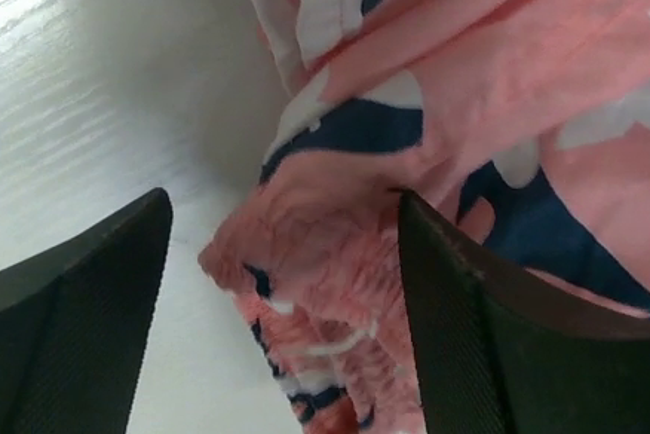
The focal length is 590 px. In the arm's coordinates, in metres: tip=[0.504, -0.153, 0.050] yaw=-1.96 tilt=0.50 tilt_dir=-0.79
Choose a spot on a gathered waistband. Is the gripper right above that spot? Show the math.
Gathered waistband: at (334, 292)
Where the gripper would land: (280, 198)
Gap right in the image ≈ 0.012 m
Gap up in the image ≈ -0.022 m
Image right, in the arm's axes = (cos(yaw), sin(yaw)) = (cos(-1.96), sin(-1.96)) = (-0.379, -0.925)
Image up, in the arm's axes = (-sin(yaw), cos(yaw)) = (0.925, -0.379)
Move = gap right × image right + gap up × image up = 0.012 × (-0.379, -0.925) + (-0.022) × (0.925, -0.379) = (-0.025, -0.003) m
New position = tip + move = (0.504, -0.153) + (-0.025, -0.003) = (0.479, -0.156) m
Distance to move = √((-0.025)² + (-0.003)²) = 0.025 m
Lined up (within 0.02 m)? 0.025 ≥ 0.02, so no
